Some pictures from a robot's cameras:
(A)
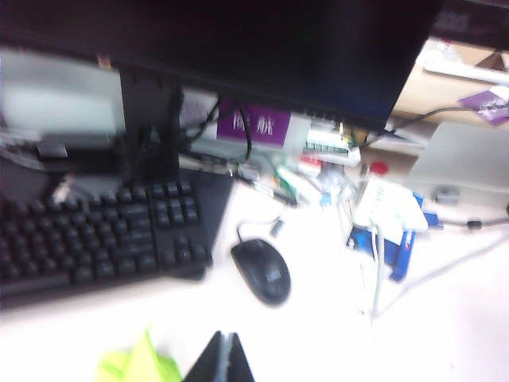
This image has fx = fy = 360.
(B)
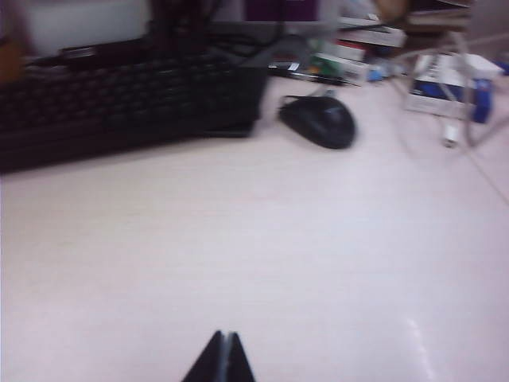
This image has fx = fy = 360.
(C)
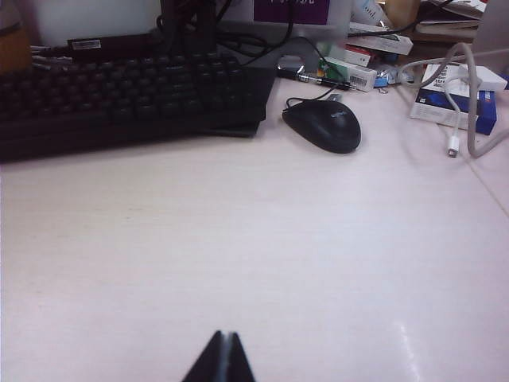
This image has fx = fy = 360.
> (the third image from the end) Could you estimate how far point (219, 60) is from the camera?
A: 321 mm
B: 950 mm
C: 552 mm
A: 321 mm
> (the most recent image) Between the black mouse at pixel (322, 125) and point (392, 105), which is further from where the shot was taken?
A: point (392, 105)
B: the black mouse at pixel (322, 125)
A: point (392, 105)
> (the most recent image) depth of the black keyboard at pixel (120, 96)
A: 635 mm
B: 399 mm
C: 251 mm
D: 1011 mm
B: 399 mm
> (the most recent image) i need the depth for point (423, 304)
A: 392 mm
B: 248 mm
B: 248 mm
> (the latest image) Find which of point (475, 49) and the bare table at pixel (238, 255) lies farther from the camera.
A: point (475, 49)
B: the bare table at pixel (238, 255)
A: point (475, 49)
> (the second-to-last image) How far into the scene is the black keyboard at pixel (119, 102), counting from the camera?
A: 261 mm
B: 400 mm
B: 400 mm
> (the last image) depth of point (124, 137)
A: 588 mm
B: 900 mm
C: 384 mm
C: 384 mm
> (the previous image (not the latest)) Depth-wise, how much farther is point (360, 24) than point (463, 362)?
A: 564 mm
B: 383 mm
B: 383 mm
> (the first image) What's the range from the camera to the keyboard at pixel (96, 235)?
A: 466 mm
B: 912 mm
A: 466 mm
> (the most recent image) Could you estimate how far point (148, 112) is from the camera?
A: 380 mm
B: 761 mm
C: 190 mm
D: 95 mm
A: 380 mm
